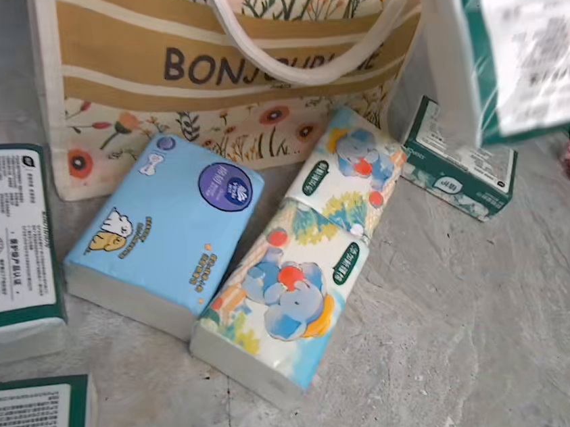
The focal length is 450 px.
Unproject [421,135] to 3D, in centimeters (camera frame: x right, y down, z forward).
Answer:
(15.9, -8.2, 50.7)

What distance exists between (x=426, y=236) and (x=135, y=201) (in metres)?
0.302

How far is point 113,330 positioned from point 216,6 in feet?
0.762

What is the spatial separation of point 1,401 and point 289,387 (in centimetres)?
16.9

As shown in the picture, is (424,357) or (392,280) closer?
(424,357)

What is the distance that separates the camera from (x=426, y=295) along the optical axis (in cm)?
45.3

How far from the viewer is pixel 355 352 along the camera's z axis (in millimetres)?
400

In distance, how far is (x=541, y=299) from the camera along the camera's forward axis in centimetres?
48.8

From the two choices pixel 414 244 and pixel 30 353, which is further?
pixel 414 244

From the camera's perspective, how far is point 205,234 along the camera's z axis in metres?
0.365

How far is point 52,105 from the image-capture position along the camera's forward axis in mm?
353

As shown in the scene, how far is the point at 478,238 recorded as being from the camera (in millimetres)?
516

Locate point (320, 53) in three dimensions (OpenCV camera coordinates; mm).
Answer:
(33, -124, 390)

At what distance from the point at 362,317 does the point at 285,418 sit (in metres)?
0.114

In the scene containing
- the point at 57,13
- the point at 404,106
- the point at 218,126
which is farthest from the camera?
the point at 404,106

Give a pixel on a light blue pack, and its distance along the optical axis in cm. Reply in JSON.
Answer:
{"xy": [161, 236], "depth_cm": 35.6}

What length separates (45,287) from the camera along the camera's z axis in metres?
0.315

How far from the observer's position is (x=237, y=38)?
32.8 cm
